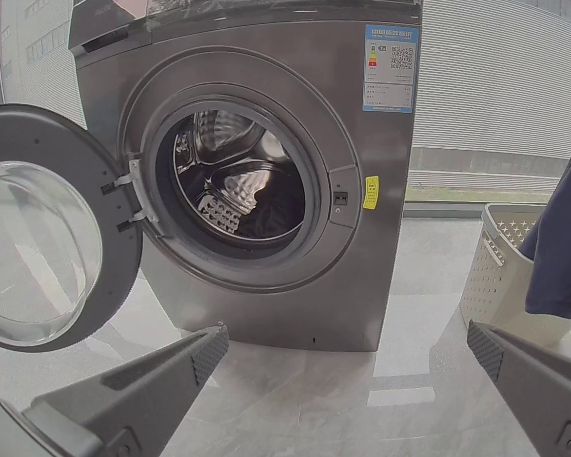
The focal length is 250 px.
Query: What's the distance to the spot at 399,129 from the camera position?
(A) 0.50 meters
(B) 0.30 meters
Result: B
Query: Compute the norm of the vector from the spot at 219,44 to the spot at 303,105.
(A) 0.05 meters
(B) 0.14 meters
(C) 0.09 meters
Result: B
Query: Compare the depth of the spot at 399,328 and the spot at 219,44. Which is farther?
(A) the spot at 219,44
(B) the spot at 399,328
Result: B
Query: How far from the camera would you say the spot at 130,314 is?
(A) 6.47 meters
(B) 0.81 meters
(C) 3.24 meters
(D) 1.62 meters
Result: B
